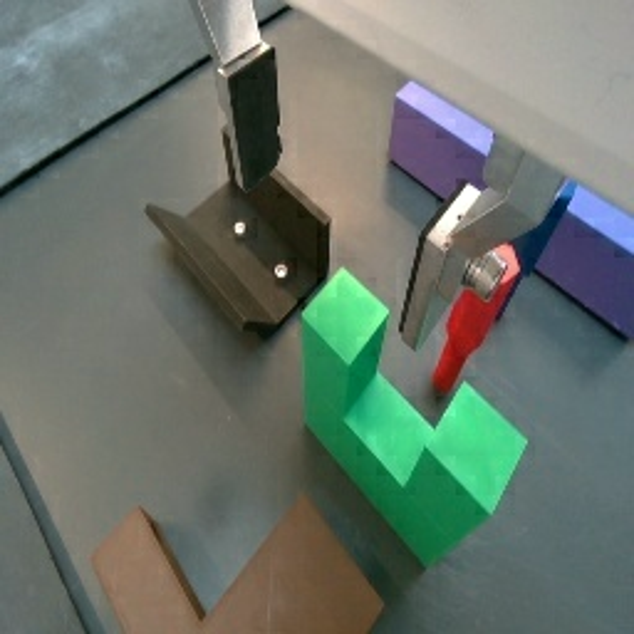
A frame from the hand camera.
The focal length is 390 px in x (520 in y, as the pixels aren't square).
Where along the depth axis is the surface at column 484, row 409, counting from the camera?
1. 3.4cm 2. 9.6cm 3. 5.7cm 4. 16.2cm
4
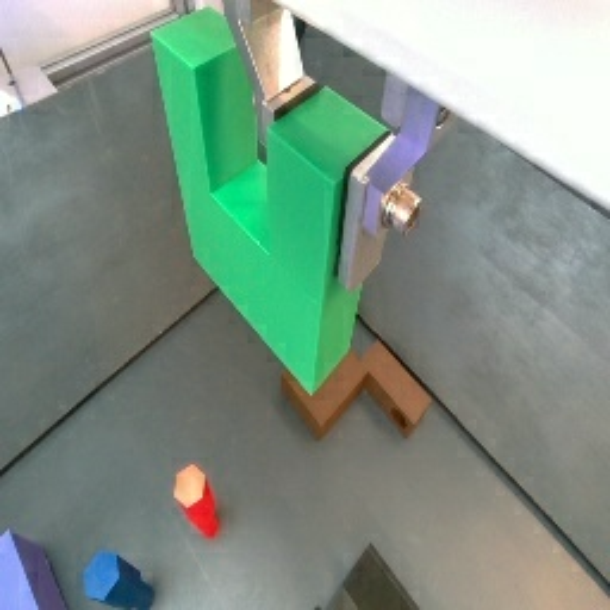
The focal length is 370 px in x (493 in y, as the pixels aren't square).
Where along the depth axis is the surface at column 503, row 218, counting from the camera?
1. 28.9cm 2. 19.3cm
1
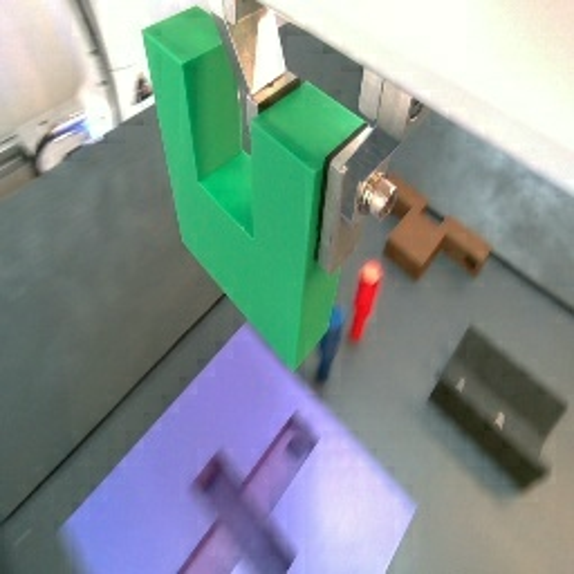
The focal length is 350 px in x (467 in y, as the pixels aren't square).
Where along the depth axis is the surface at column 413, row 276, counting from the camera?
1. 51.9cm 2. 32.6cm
1
